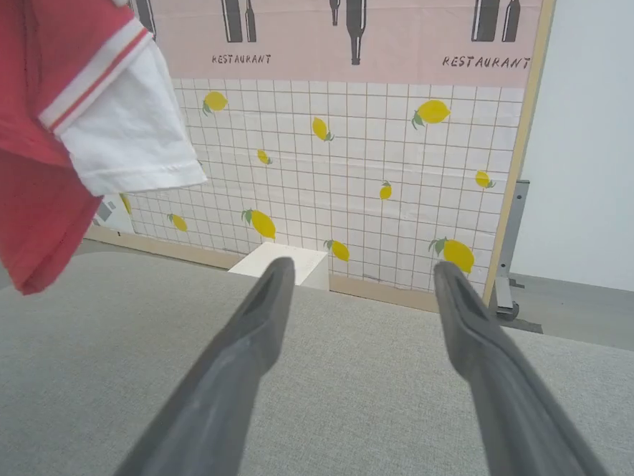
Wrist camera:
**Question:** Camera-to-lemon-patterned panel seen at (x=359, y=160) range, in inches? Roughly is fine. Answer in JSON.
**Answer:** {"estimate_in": 36}

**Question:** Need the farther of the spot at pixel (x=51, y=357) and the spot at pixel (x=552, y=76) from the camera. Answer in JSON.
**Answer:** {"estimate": "spot at pixel (x=552, y=76)"}

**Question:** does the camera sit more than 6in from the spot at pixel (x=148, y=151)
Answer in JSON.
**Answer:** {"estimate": true}

